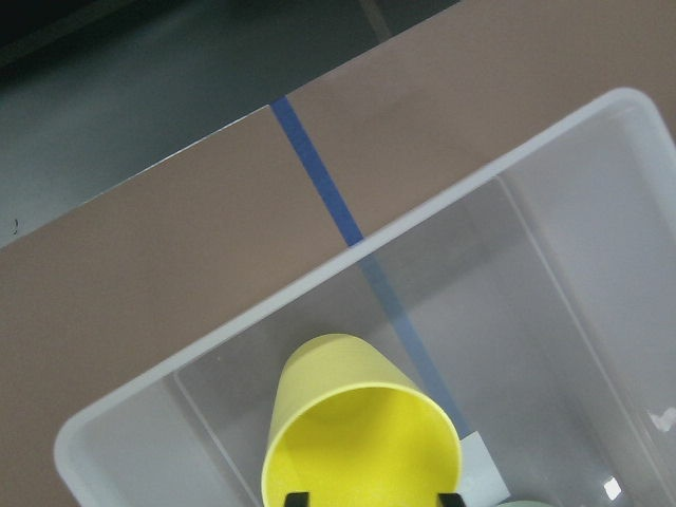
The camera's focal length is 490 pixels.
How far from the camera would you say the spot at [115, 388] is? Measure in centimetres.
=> 25.5
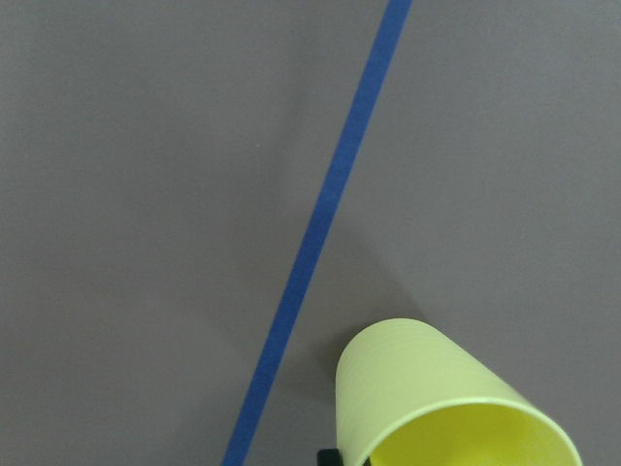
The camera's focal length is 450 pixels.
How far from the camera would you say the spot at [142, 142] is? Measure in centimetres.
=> 19.9
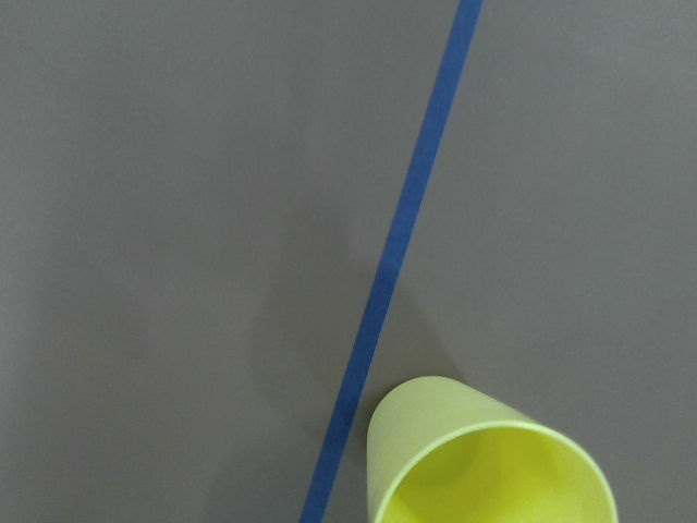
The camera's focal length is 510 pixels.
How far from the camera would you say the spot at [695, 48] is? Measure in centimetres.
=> 23.4
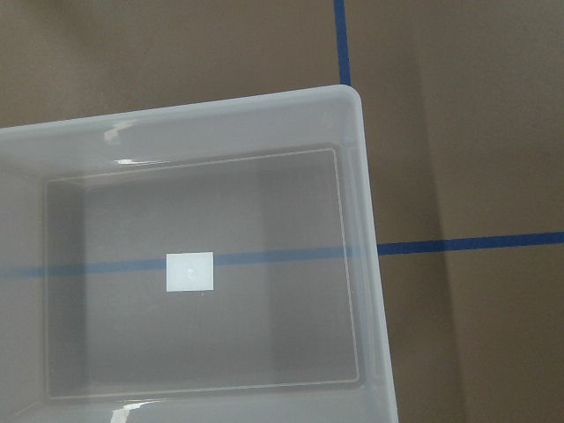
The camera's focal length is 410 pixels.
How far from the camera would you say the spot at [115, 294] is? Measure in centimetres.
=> 38.9
